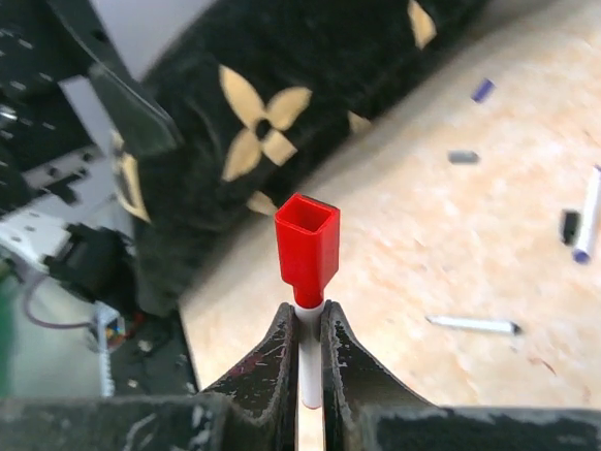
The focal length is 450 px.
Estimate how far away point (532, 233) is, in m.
0.448
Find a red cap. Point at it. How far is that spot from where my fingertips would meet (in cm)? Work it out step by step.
Where the fingertips would meet: at (314, 312), depth ~ 14.9 cm
Red cap: at (306, 217), depth ~ 11.2 cm
Forward = object depth - fingertip depth = 11.2 - 14.9 = -3.7 cm
Right of the fingertips ~ -0.1 cm
Down from the fingertips ~ -2.9 cm
Straight-line distance = sqrt(forward**2 + right**2 + down**2) = sqrt((-3.7)**2 + (-0.1)**2 + (-2.9)**2) = 4.7 cm
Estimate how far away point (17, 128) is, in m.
0.233
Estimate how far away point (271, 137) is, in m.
0.548
